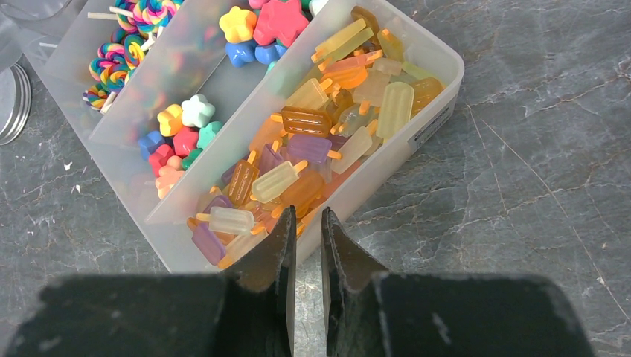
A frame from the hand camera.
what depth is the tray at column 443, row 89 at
Roughly 15.8cm from the viewpoint.
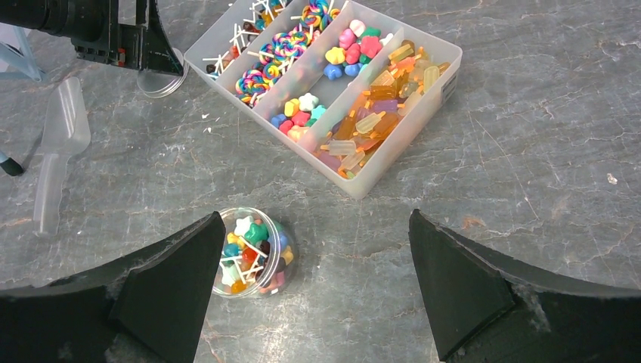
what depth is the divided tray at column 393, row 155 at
Roughly 33.0cm from the viewpoint.
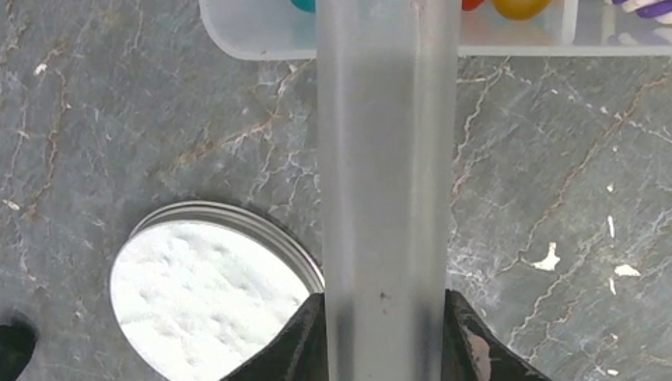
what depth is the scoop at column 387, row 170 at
Roughly 11.5cm from the viewpoint.
